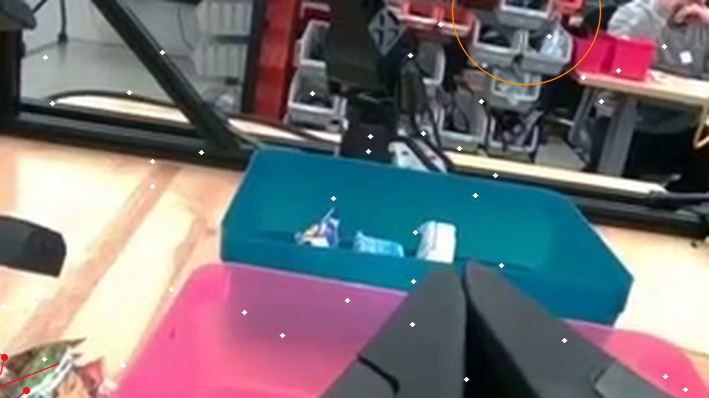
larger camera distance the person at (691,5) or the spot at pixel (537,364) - the person at (691,5)
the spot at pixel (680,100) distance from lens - 6.9 ft
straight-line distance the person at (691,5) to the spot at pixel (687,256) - 6.3 ft
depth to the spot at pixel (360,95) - 2.4 ft
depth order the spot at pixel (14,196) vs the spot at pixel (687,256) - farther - the spot at pixel (687,256)
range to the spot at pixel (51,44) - 11.9 ft
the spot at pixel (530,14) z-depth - 6.8 ft
